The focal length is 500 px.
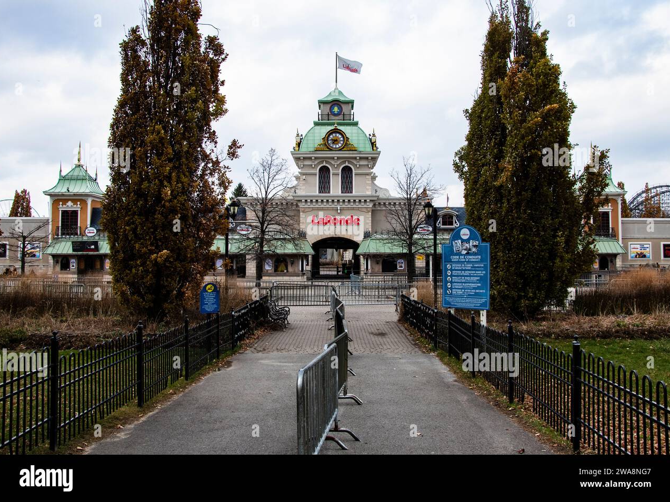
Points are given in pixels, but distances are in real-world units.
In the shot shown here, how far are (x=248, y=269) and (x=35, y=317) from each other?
31.7 m

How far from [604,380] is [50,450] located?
6175mm

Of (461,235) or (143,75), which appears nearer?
(461,235)

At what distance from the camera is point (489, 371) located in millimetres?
9256

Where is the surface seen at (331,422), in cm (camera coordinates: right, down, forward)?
(-4, 205, 595)

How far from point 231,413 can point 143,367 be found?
1.70 meters

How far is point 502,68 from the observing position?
650 inches

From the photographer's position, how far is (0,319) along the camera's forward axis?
14638 mm

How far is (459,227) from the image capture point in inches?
467

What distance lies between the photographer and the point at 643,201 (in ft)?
224

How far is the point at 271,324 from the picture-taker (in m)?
17.7

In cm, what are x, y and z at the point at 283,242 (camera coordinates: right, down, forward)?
(-454, -75, 4432)

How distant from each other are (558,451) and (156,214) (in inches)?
460

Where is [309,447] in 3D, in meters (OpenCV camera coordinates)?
(-0.25, 1.91, 4.85)

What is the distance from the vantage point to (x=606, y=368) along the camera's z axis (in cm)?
1040

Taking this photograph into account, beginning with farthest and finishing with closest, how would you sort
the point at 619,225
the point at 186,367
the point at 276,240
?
the point at 619,225
the point at 276,240
the point at 186,367

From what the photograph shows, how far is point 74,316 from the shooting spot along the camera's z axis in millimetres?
15707

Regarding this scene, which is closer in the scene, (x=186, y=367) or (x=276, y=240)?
(x=186, y=367)

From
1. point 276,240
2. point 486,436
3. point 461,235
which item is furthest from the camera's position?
point 276,240

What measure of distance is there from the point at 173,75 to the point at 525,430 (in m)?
13.7

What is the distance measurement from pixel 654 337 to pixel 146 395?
13272 millimetres

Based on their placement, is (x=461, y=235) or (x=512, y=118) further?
(x=512, y=118)

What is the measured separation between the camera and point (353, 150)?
48437 mm
